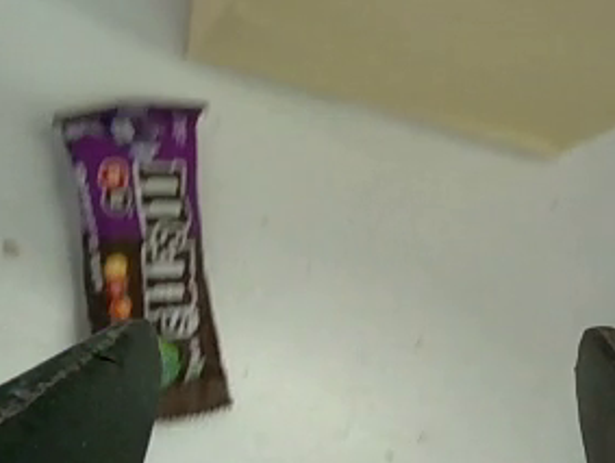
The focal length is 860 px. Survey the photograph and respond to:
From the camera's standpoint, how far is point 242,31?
35.8 cm

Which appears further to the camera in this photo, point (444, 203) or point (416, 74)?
point (444, 203)

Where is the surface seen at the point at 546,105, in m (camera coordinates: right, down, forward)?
(0.115, -0.060, 0.401)

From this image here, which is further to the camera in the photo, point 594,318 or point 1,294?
point 594,318

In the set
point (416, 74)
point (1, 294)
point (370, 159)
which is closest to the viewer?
point (1, 294)

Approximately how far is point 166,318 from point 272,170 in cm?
8.8

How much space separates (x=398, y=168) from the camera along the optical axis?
42.2 centimetres

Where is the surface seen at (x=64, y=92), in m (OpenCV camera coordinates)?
(-0.099, -0.057, 0.362)

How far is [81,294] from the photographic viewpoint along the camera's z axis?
13.78 inches

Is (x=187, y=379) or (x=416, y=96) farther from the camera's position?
(x=416, y=96)

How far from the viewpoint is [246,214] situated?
15.16 inches

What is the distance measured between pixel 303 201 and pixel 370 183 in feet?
0.123

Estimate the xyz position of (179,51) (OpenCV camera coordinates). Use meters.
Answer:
(-0.056, -0.080, 0.387)

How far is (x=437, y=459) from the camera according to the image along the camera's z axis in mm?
401

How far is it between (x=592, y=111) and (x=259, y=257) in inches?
6.90

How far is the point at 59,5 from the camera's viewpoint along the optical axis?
0.368 meters

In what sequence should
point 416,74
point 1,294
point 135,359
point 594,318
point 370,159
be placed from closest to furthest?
point 135,359
point 1,294
point 416,74
point 370,159
point 594,318

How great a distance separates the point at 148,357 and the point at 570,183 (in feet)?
1.194

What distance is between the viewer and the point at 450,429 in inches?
16.06

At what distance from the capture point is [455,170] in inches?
17.16

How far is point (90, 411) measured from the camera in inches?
4.79

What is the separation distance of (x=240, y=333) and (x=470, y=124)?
15.8 centimetres

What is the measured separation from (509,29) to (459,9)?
25mm
